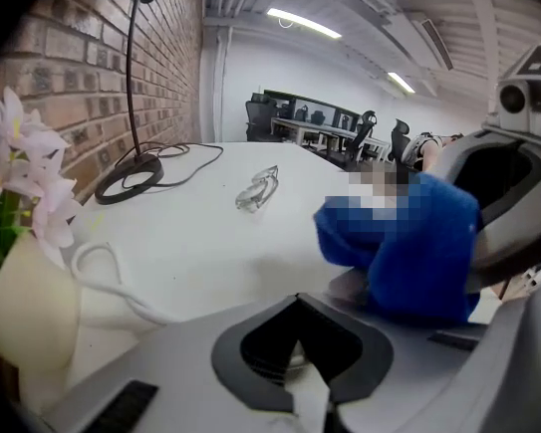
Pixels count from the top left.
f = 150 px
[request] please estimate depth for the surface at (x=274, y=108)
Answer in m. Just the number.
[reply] 2.56
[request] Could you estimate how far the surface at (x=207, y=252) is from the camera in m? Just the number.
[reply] 0.14
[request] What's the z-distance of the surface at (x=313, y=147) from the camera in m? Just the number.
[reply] 3.30
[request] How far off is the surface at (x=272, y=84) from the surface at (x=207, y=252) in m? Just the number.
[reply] 3.95
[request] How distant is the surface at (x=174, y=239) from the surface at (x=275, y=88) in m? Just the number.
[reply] 3.94
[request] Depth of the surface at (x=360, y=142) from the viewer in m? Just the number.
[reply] 1.53
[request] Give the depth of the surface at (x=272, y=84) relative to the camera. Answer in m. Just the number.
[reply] 2.74
